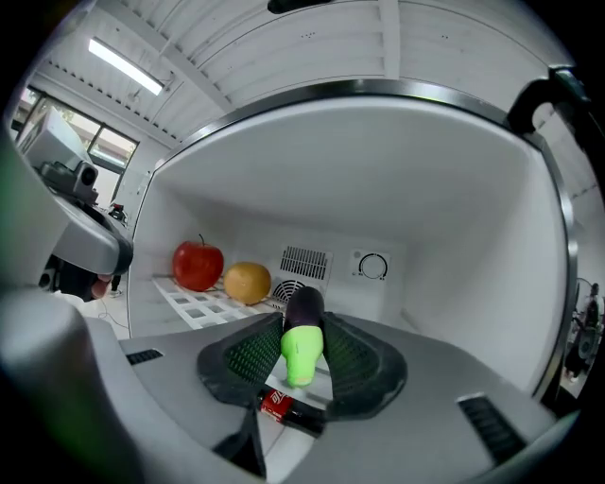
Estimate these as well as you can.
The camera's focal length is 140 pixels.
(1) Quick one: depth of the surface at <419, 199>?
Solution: 82 millimetres
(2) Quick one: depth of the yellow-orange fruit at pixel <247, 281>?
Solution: 169 millimetres
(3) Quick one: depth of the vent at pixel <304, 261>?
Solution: 255 millimetres
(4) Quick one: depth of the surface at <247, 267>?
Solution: 184 millimetres
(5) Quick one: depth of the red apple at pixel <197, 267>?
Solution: 167 millimetres
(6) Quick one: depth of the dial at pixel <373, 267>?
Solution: 210 millimetres
